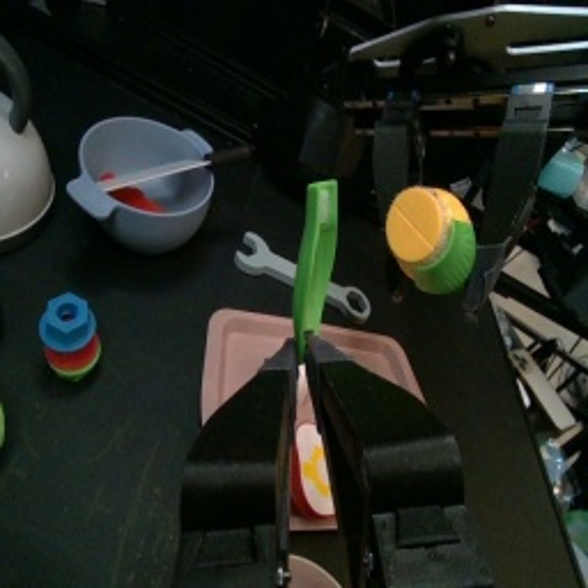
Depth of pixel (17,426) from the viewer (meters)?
Approximately 0.219 meters.
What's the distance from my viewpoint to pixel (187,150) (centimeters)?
Approximately 35.2 centimeters.
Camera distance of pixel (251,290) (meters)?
Approximately 0.352 meters.
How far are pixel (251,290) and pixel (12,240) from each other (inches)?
Approximately 7.6 inches.
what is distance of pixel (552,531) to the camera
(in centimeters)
Approximately 34.5 centimeters.
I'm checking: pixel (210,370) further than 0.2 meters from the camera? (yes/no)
Yes.
